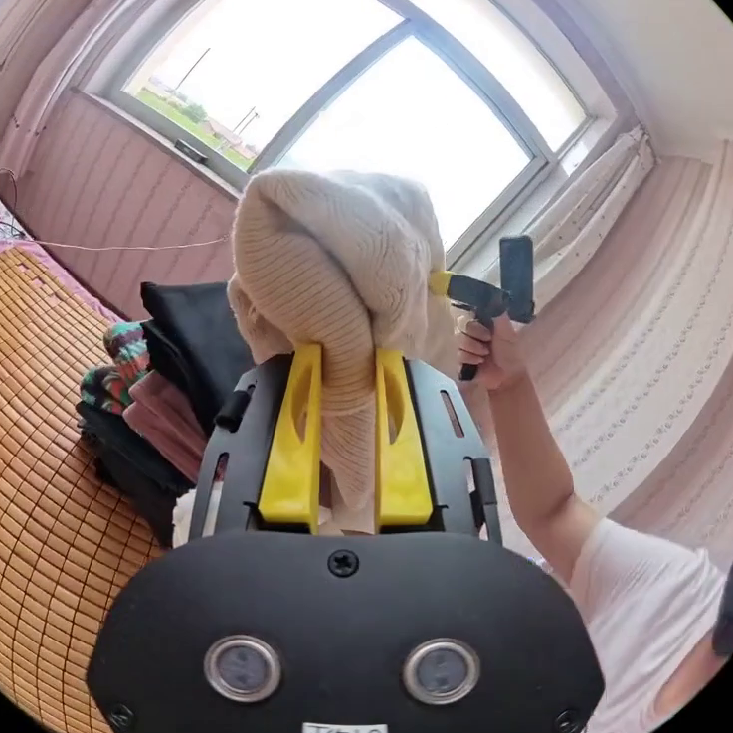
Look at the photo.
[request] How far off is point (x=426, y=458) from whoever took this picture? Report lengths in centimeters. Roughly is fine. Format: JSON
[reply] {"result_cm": 8}
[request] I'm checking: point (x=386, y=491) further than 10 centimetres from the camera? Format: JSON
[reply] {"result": false}
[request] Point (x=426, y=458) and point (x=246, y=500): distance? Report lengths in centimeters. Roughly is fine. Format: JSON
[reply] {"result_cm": 5}
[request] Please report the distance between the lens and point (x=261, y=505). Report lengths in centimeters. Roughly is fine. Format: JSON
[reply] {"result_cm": 6}
